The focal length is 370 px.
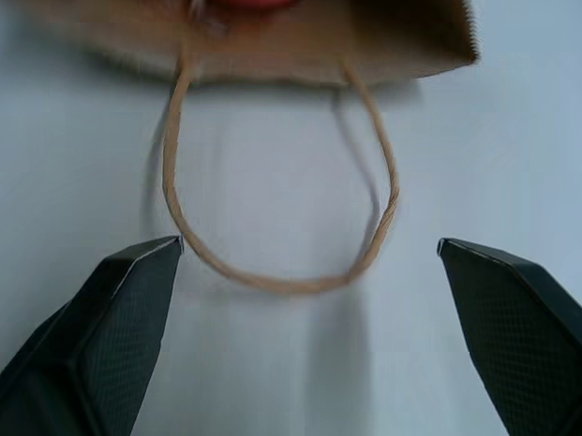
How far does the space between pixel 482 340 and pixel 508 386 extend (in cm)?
1.1

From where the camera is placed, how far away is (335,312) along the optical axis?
4.88 inches

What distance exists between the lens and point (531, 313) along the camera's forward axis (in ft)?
0.215

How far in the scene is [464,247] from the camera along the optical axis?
0.299ft

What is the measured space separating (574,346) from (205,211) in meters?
0.105

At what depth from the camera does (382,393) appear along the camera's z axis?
11.6 centimetres

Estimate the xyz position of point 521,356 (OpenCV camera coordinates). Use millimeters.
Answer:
(43, 26, 68)

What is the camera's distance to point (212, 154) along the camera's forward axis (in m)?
0.140

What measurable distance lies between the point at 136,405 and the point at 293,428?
0.178 feet

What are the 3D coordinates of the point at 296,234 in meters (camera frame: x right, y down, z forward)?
(0.002, 0.006, 0.134)

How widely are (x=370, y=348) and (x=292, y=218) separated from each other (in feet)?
0.171

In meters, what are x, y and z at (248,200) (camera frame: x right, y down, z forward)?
(-0.016, -0.006, 0.136)

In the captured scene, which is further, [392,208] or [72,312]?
[392,208]

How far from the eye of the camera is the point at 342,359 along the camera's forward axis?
4.66 inches

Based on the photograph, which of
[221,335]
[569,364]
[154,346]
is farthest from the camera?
[221,335]

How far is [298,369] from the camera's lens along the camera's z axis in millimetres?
115

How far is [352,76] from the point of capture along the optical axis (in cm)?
16.1

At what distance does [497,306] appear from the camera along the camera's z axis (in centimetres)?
7.6

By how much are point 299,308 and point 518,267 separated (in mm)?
69

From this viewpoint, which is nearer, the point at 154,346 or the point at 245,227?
the point at 154,346

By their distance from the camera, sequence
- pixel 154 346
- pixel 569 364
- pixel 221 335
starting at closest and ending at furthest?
pixel 569 364 < pixel 154 346 < pixel 221 335

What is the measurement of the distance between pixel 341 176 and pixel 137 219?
0.261 feet

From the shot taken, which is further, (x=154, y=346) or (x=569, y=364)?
(x=154, y=346)
